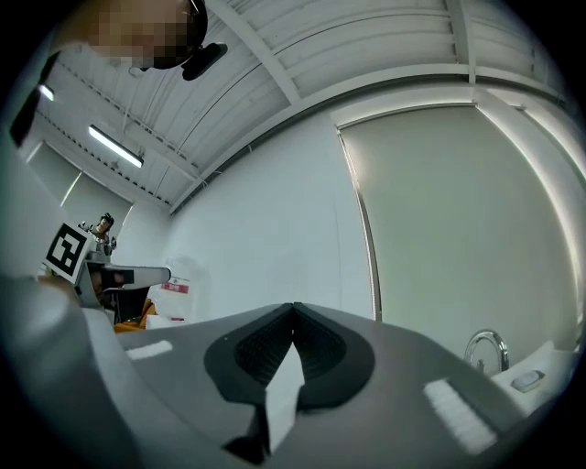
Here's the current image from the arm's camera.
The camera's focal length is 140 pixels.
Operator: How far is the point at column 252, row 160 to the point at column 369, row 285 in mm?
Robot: approx. 1510 millimetres
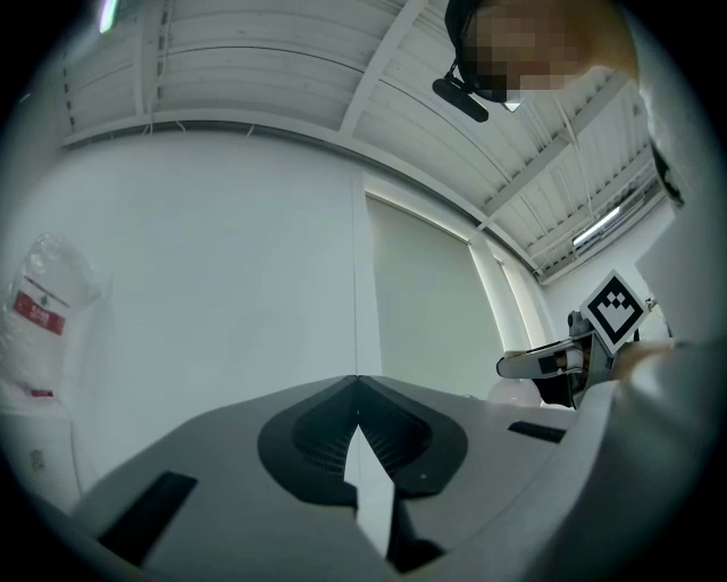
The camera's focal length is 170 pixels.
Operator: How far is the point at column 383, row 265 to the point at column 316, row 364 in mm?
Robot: approx. 769 millimetres
